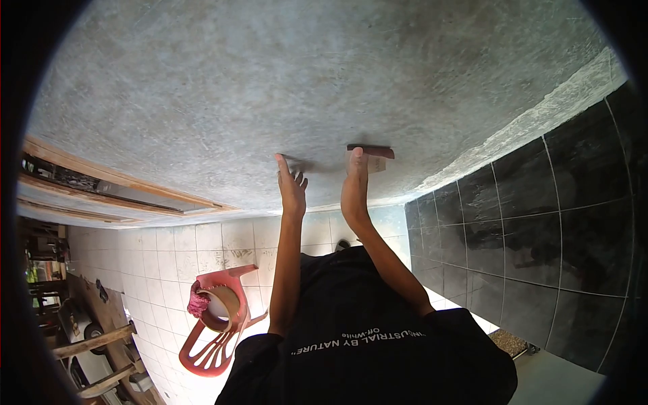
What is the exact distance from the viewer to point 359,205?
346 mm

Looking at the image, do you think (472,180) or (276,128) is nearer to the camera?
(276,128)

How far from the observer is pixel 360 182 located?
0.336 meters

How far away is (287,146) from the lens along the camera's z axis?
0.369m

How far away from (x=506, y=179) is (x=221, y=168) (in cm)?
81.7

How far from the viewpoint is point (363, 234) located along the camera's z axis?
365mm

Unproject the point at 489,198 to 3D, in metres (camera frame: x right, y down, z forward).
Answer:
(0.553, -0.030, 0.594)

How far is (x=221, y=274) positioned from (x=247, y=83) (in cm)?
124.6

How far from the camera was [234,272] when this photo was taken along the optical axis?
114.1 cm

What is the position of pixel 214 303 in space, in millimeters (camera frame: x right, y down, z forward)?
(-737, 587, 1018)

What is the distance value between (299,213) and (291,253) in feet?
0.274

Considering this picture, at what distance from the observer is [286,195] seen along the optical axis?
41.1 centimetres

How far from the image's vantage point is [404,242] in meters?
1.554

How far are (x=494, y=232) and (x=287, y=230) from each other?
679 millimetres

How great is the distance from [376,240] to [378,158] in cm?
20.9

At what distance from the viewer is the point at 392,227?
157.7 centimetres

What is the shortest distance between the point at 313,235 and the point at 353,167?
1284 millimetres

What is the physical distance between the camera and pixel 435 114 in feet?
0.932

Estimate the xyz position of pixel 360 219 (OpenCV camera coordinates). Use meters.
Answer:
(0.043, 0.022, 0.352)
